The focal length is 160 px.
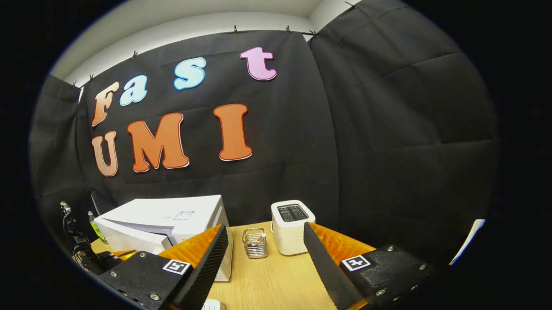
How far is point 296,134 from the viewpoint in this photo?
792 millimetres

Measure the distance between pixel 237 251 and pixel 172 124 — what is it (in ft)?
2.298

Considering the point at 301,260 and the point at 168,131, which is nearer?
the point at 301,260

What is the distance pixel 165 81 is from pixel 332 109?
954mm

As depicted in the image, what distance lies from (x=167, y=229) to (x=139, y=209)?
0.719ft

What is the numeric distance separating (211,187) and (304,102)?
687 mm

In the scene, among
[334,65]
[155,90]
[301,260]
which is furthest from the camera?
[334,65]

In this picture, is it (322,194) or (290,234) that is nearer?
(290,234)

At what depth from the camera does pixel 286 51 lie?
0.798 meters

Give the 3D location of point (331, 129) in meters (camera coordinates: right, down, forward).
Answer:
(0.305, -0.157, 0.827)

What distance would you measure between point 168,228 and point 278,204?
402 millimetres

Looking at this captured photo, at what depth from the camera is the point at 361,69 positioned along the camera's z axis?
1.989 ft

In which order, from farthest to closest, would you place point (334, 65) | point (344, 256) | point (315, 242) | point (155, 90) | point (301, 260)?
point (334, 65), point (155, 90), point (301, 260), point (315, 242), point (344, 256)

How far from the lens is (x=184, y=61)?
64.1 cm

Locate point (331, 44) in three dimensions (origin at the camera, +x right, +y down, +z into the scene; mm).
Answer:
(365, -778, 714)

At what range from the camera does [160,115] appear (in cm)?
62.6

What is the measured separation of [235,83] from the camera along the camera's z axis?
71.8cm

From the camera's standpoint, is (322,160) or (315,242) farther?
(322,160)

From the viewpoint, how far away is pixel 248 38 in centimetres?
73.2

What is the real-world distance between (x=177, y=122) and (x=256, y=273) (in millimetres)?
779

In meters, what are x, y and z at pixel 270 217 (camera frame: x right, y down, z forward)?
(-0.026, 0.365, 0.758)

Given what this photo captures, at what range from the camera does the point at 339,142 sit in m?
0.826

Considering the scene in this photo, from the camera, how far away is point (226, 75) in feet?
2.303
